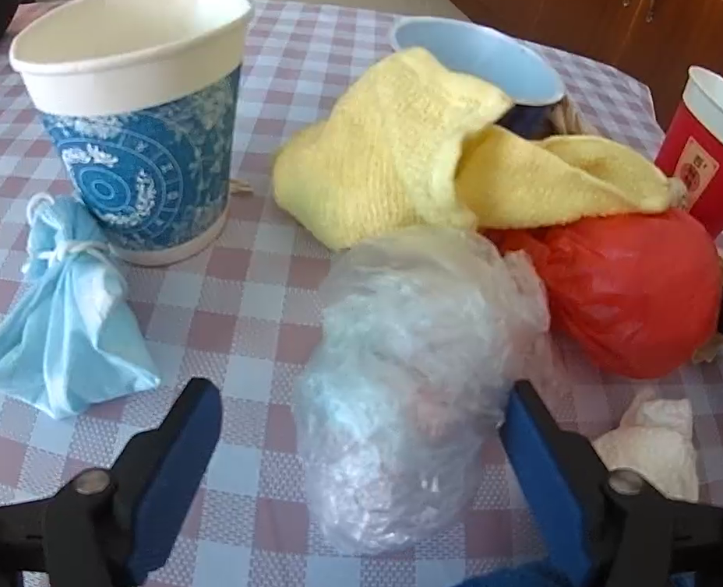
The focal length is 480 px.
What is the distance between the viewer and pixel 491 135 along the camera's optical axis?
13.4 centimetres

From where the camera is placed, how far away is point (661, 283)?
0.12m

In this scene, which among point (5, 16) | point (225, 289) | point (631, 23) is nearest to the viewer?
point (225, 289)

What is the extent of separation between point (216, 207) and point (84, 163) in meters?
0.05

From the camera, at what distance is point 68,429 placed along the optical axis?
0.394ft

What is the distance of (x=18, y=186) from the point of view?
0.572ft

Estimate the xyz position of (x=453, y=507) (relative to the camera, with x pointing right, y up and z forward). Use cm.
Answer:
(2.2, -5.1, 10.3)

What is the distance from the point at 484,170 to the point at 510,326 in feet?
0.18

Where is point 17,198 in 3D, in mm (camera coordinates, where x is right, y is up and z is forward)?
(-155, 40, 170)

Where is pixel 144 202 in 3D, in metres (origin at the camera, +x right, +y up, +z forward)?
(-0.067, 0.028, 0.134)

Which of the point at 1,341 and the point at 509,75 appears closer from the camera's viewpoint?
the point at 1,341

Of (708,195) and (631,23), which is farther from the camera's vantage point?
(631,23)

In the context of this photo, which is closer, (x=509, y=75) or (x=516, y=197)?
(x=516, y=197)

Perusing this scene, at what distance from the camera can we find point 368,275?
0.394 feet

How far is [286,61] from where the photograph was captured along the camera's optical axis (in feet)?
0.87

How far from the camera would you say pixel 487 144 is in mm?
135

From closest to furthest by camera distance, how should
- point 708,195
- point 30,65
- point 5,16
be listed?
point 30,65 < point 708,195 < point 5,16

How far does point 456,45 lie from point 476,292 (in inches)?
6.69

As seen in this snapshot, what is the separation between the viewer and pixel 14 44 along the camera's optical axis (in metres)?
0.10

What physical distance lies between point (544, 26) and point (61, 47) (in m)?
1.48

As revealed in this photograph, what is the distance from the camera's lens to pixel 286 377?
0.472ft

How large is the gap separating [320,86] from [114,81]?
0.17 meters

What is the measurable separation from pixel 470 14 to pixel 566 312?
1.88 meters
